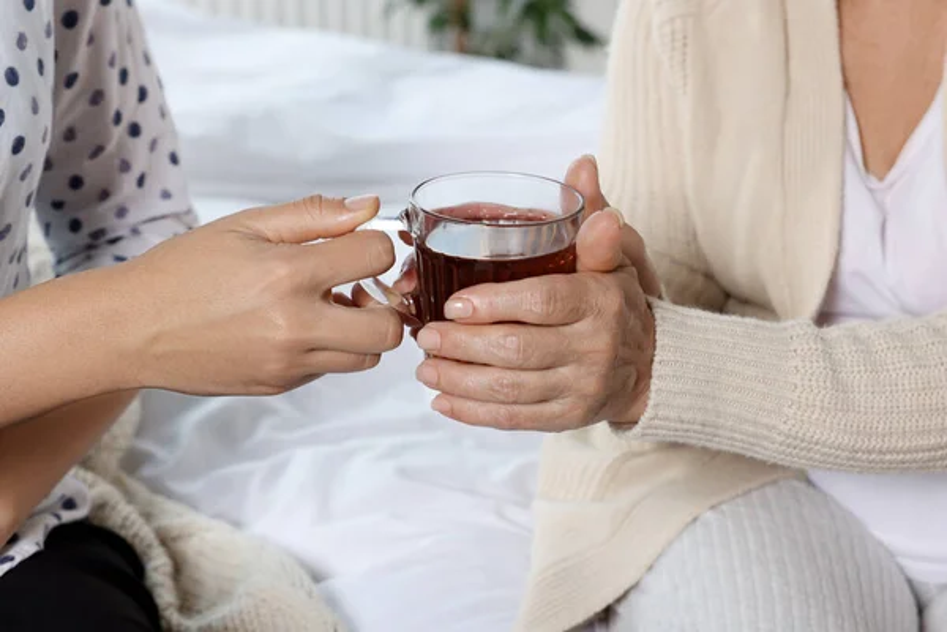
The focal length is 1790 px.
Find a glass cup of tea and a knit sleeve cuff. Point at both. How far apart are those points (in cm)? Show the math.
Glass cup of tea: pixel (483, 236), depth ≈ 77.2 cm
Knit sleeve cuff: pixel (718, 381), depth ≈ 88.0 cm
Offset across the image ≈ 13.4 cm
Depth offset = 88.0 - 77.2 = 10.8 cm
Straight-line distance = sqrt(offset across the image^2 + depth offset^2) = sqrt(13.4^2 + 10.8^2) = 17.2 cm
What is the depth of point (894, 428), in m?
0.893
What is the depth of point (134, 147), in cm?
102.6
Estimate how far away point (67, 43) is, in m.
0.970
